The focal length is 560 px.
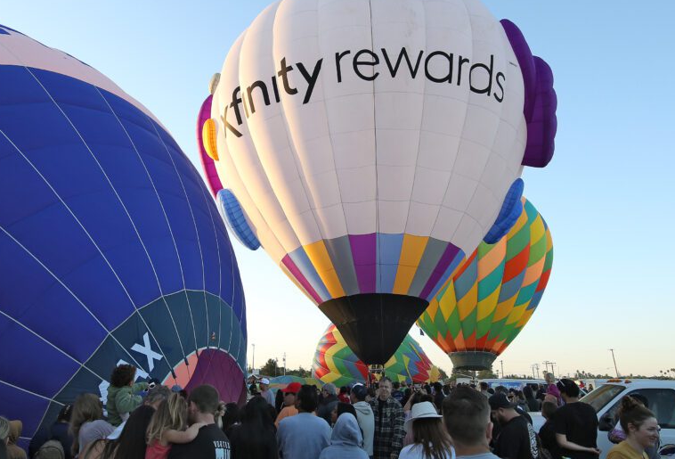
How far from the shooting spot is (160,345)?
5.75 meters

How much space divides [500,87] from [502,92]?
0.13 metres

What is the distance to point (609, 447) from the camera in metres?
6.66

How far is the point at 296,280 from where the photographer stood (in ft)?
44.1

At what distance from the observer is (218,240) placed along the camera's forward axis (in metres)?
7.76

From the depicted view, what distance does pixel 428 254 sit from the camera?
1231 cm

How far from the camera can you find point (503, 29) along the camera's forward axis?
13.5 m

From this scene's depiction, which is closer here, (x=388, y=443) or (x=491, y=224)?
(x=388, y=443)

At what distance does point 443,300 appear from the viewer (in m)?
24.3

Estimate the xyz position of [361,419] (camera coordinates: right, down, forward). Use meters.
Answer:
(0.25, 1.97, 5.84)

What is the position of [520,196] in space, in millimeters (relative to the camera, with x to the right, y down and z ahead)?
(4520, -812, 14165)

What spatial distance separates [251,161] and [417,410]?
975 centimetres

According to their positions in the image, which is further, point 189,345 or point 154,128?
point 154,128

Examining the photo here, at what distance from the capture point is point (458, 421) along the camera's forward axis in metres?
2.14

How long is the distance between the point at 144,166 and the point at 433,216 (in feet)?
22.7

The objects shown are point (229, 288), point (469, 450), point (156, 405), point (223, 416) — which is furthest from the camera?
point (229, 288)

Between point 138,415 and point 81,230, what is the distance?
3.51m

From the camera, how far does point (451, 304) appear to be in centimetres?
2406

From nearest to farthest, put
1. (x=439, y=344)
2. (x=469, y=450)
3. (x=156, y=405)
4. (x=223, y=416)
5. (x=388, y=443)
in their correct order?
(x=469, y=450) → (x=156, y=405) → (x=223, y=416) → (x=388, y=443) → (x=439, y=344)

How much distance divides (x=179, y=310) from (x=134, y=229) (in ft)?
3.31

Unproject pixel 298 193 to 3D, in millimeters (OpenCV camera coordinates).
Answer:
(-837, -765, 12112)

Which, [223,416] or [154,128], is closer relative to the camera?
[223,416]

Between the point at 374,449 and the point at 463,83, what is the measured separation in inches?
323
